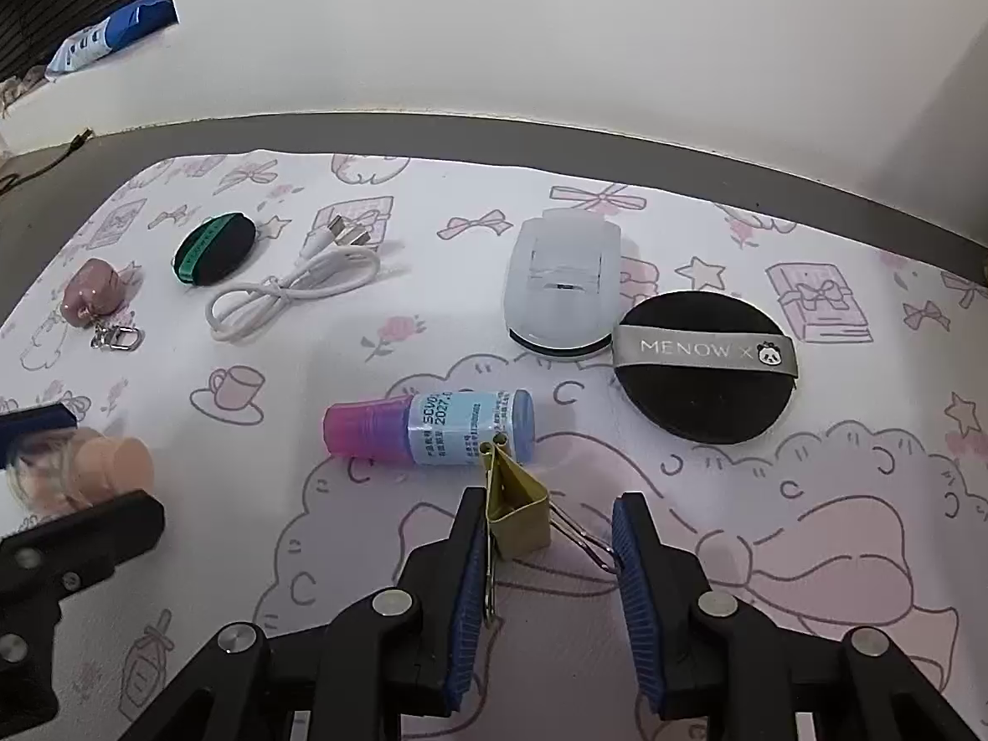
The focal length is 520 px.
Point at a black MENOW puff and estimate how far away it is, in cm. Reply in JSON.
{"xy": [706, 365], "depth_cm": 14.1}
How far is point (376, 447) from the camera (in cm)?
13.1
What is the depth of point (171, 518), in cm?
12.6
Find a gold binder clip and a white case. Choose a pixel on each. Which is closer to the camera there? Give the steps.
Gold binder clip: at (517, 507), depth ≈ 12.5 cm
White case: at (563, 290), depth ≈ 16.3 cm
Comparison: 12.5 < 16.3
Closer to the camera: gold binder clip
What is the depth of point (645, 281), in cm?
18.1
